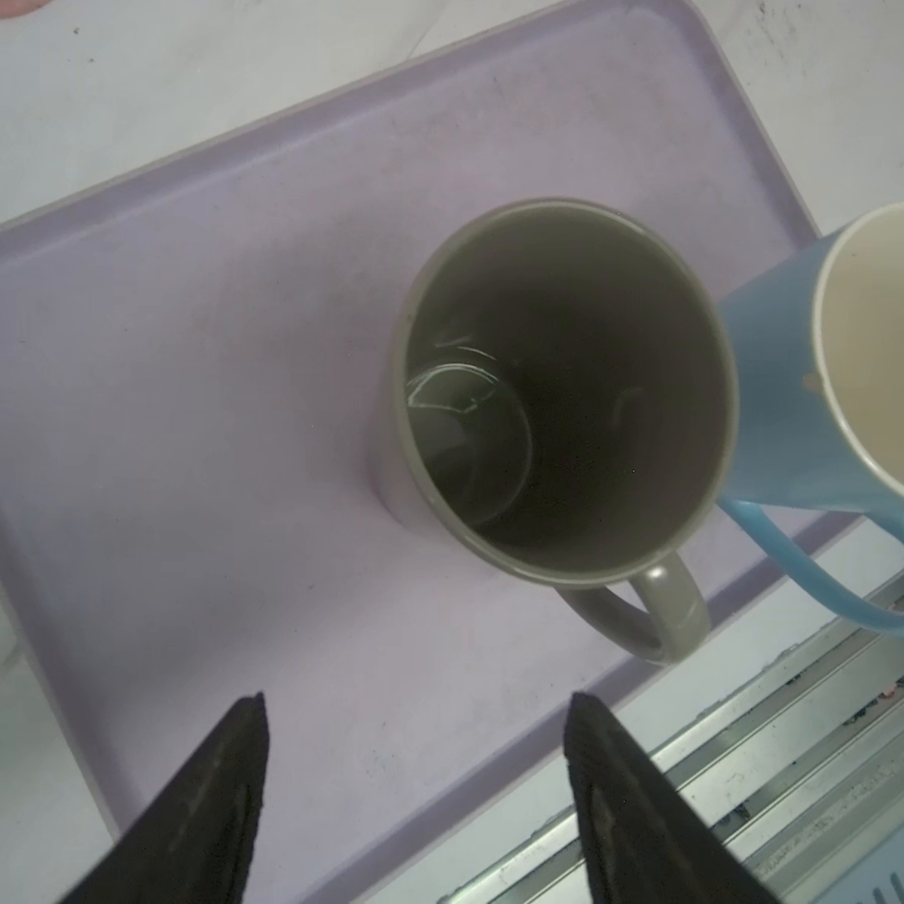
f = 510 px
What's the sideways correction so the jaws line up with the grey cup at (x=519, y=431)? right 43 millimeters
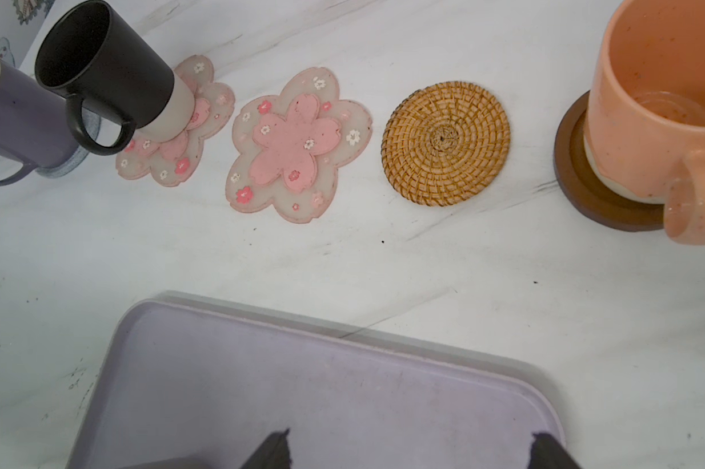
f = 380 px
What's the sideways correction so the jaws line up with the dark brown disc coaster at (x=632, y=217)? right 146 millimeters
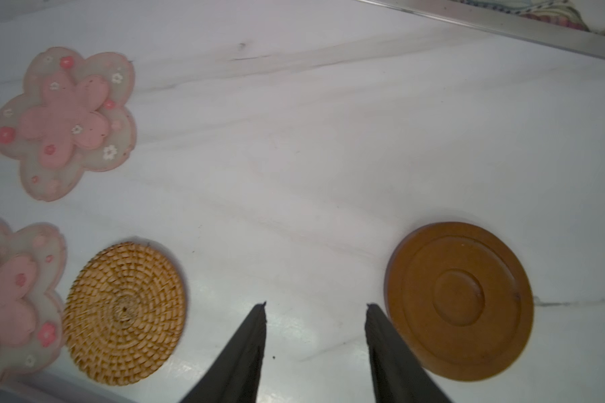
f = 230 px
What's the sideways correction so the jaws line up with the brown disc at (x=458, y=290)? right 113 millimeters
